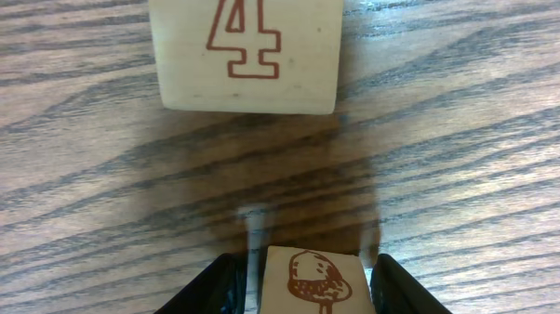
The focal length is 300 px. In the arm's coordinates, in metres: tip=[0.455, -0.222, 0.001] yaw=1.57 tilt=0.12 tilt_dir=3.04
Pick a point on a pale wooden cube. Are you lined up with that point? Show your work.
Pale wooden cube: at (246, 47)
Going straight down, the gripper lands at: (295, 271)
Offset right in the image ≈ -0.008 m
Offset up in the image ≈ 0.064 m
Image right, in the arm's axes = (cos(yaw), sin(yaw)) = (cos(1.57), sin(1.57)) = (0.001, 1.000)
Image up, in the arm's axes = (-sin(yaw), cos(yaw)) = (-1.000, 0.001)
Move = offset right · image right + offset up · image up = -0.008 · (0.001, 1.000) + 0.064 · (-1.000, 0.001) = (-0.064, -0.008) m
New position = tip + move = (0.455, -0.222) + (-0.064, -0.008) = (0.391, -0.230) m
Distance to move = √((-0.064)² + (-0.008)²) = 0.064 m
Lined up (within 0.02 m)? 0.064 ≥ 0.02, so no
